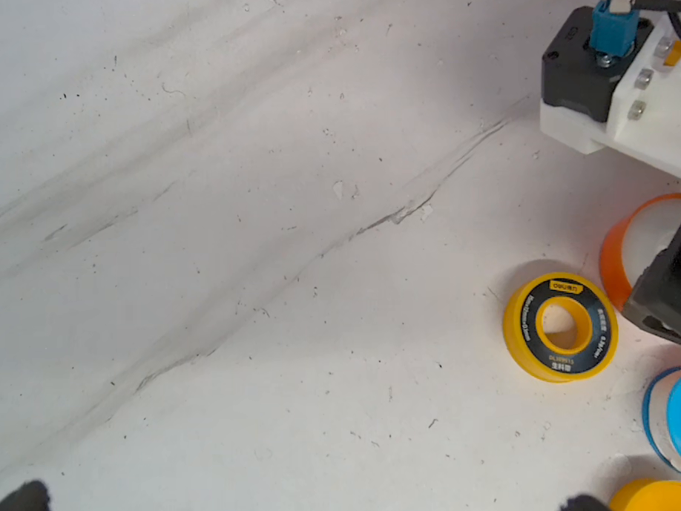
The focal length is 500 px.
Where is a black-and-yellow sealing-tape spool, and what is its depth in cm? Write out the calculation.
Pixel: (561, 360)
Edge pixels: (504, 337), (615, 318)
Size in the image = sqrt((615 - 504)^2 + (337 - 318)^2) = 113 px
Actual size: about 5.9 cm
Distance = focal length * actual size / size in the image = 500 * 5.9 / 113 = 26.1 cm
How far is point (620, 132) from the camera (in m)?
0.20
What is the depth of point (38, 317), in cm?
30.3
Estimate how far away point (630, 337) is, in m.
0.28
